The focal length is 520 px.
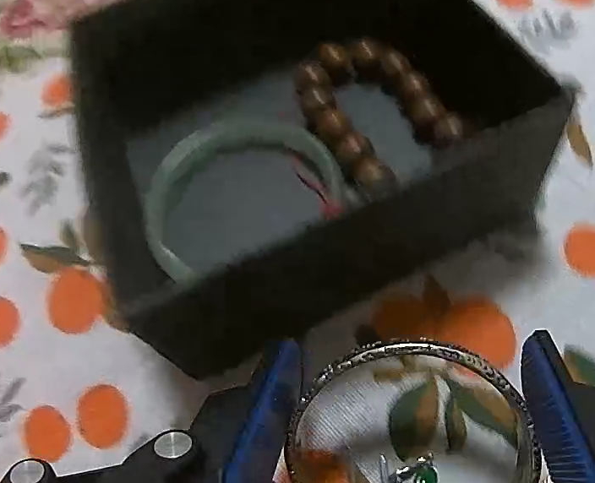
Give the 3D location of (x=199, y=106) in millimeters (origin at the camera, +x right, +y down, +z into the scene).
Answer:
(-43, -56, 216)

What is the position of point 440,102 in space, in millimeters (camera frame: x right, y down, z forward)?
(53, -52, 185)

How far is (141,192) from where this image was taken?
196 millimetres

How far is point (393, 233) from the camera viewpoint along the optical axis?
0.133m

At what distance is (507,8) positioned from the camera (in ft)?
0.744

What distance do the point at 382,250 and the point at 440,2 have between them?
91 mm

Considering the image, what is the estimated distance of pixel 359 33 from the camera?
8.51 inches

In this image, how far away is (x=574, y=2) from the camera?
22.5 cm

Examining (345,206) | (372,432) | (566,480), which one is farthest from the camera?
(372,432)

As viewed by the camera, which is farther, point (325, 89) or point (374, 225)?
point (325, 89)

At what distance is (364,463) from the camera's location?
140mm

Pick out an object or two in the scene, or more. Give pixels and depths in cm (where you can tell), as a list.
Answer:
- engraved silver bangle (413, 463)
- pale green jade bangle (243, 199)
- square black open-topped box (321, 154): 18.5 cm

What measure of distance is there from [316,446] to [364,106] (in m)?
0.128

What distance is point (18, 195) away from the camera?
0.692ft

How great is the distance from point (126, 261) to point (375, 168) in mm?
88

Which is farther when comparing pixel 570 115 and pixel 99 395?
pixel 99 395

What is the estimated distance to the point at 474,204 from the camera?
5.57 inches

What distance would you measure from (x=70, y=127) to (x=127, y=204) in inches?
3.50
